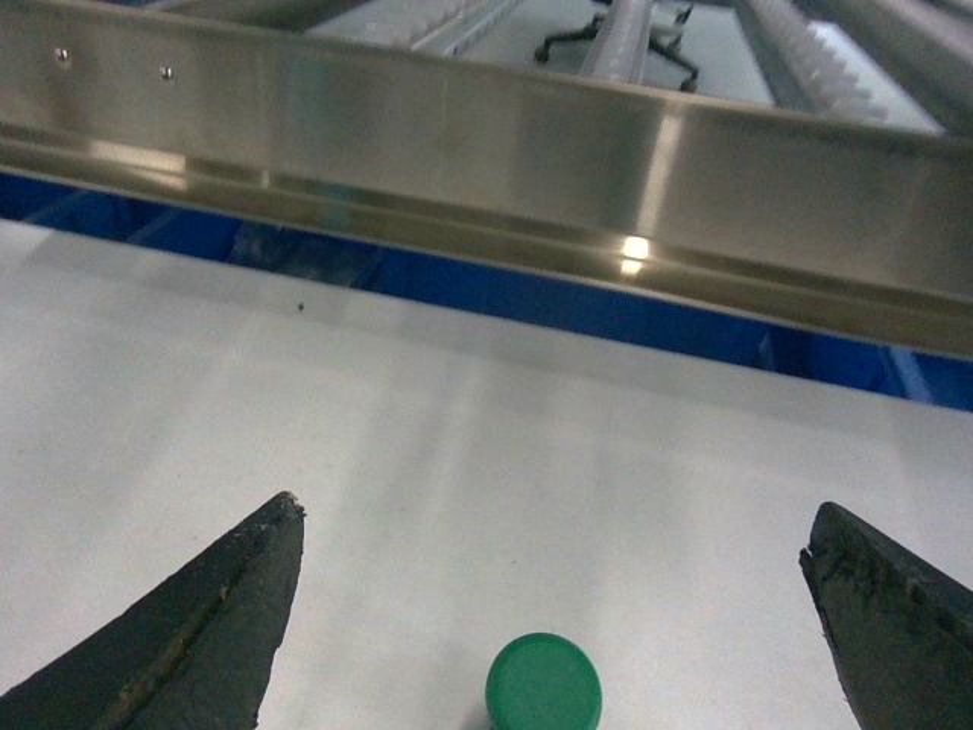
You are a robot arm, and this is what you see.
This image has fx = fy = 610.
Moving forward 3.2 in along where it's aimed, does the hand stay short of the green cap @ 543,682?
no
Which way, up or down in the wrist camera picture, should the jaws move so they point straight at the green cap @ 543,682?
down
